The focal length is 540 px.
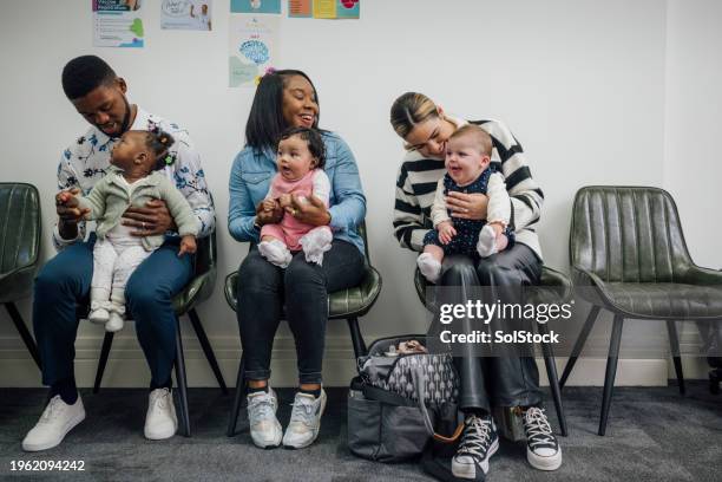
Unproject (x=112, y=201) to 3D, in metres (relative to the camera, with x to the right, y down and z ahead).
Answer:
(-0.87, -0.14, 1.92)

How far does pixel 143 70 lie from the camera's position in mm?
2414

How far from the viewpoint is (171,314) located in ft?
5.89

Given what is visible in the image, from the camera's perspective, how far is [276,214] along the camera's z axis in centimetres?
185

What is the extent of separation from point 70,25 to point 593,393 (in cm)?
276

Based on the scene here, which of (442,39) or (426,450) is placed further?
(442,39)

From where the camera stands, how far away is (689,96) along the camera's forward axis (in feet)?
8.04

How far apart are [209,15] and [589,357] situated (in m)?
2.27

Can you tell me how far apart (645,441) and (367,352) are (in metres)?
0.94

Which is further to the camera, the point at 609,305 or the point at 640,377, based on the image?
the point at 640,377

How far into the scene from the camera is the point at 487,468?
1.49m

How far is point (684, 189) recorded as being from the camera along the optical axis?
2.47m

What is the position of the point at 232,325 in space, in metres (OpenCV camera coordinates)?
(-0.58, 0.38, 2.48)

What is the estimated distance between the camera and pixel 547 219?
8.06 feet

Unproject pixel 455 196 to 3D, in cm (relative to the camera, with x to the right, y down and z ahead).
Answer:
(31, -14, 177)

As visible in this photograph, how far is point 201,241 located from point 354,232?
2.04ft

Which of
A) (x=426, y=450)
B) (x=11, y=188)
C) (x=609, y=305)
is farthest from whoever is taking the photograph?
(x=11, y=188)

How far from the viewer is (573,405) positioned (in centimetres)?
212

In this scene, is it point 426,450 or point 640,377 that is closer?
point 426,450

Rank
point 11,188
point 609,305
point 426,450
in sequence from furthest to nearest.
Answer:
point 11,188
point 609,305
point 426,450

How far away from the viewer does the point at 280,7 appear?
7.87 feet

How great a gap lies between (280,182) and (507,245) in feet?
2.64

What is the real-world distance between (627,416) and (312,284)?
127cm
